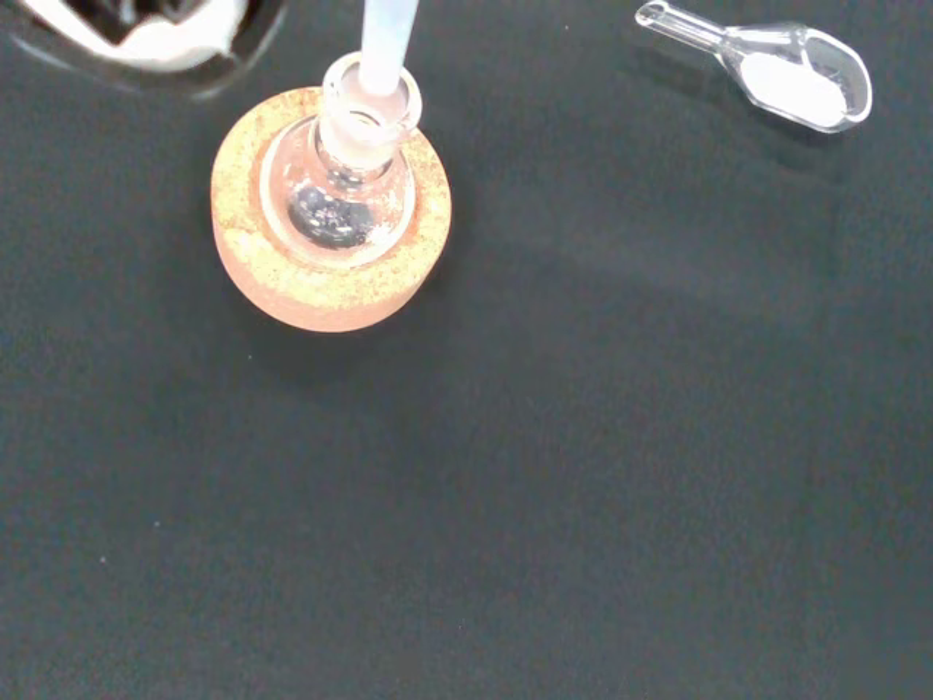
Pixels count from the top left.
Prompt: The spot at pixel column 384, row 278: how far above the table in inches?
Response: 1.2 in

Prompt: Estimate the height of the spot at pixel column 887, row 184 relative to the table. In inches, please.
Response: 0.0 in

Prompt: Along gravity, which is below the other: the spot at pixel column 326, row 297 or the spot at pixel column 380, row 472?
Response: the spot at pixel column 380, row 472

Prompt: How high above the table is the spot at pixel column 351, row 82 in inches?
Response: 3.5 in

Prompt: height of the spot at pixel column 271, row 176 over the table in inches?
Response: 1.3 in

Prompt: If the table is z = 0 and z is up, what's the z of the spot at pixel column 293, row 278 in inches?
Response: 1.2 in

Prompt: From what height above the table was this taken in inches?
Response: 12.1 in

